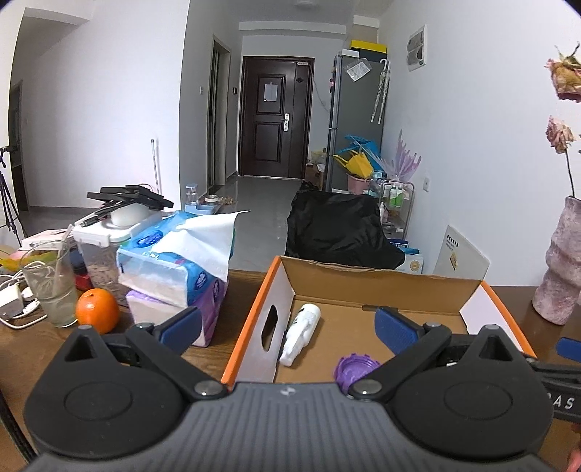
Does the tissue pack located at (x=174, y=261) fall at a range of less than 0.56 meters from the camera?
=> yes
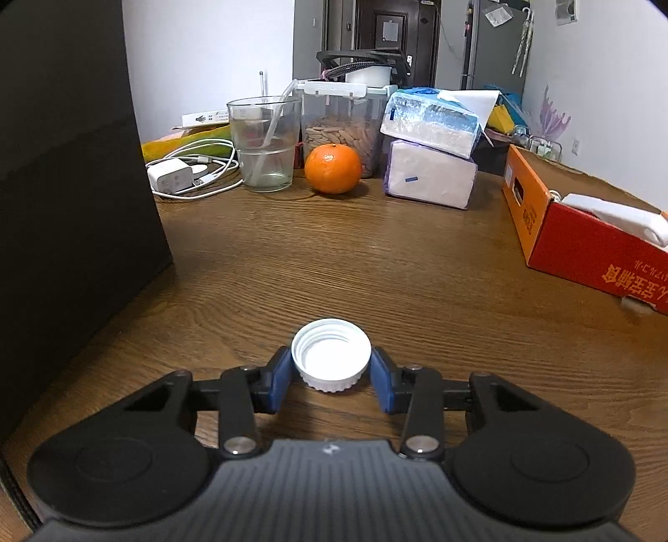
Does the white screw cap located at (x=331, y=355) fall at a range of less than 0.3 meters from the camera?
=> yes
